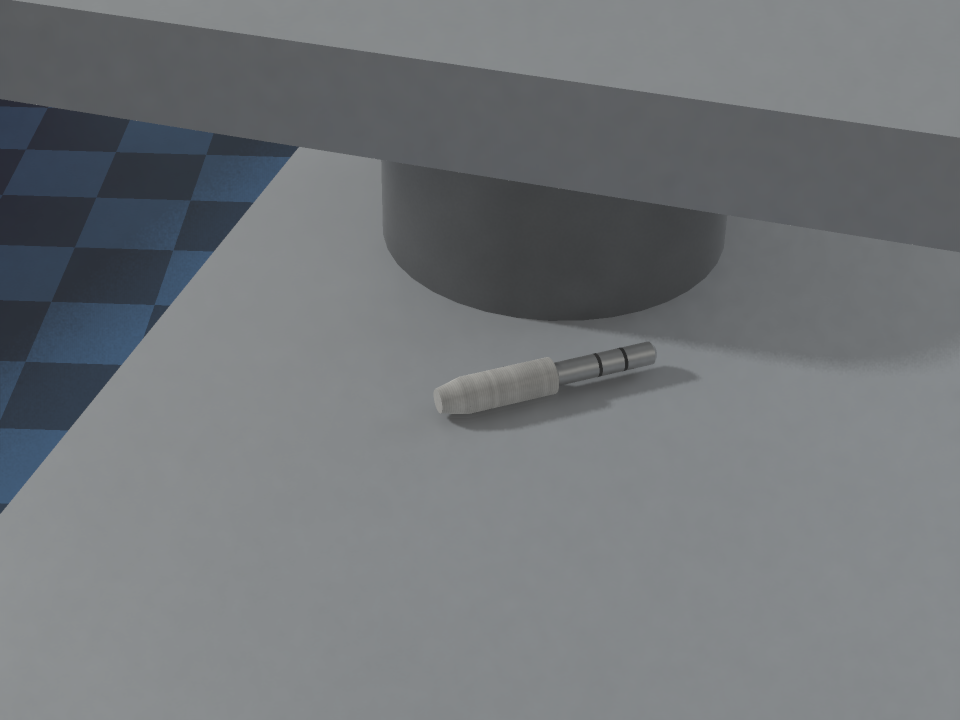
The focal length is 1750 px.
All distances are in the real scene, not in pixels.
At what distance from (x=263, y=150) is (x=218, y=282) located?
10.8cm

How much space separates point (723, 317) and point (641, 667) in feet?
0.464

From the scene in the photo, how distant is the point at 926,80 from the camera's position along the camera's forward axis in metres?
0.211

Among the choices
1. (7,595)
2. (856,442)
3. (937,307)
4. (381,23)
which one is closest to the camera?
(381,23)

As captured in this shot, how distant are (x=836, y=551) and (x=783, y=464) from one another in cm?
3.4

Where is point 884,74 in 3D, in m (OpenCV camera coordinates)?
(0.049, -0.035, 0.212)

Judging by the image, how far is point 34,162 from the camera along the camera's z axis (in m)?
0.594

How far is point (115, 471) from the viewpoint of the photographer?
1.431 ft

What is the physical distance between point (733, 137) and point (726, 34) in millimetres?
20

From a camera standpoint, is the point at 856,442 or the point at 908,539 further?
the point at 856,442

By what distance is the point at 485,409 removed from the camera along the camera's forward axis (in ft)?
1.495

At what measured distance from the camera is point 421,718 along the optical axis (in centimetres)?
37.0

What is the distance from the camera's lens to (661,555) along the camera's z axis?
1.356 ft

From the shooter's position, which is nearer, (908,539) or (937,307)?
(908,539)

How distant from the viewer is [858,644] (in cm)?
39.0

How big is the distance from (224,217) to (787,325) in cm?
18.8

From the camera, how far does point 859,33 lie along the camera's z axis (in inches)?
8.74

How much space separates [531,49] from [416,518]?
221 millimetres

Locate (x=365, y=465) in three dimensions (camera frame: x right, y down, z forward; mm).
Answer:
(-29, 26, 439)

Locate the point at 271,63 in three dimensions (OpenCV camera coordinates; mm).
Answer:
(-26, -37, 221)

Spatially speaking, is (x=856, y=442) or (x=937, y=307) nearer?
(x=856, y=442)

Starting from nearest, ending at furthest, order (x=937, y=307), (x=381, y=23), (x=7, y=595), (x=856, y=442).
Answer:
1. (x=381, y=23)
2. (x=7, y=595)
3. (x=856, y=442)
4. (x=937, y=307)

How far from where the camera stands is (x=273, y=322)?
0.491 m
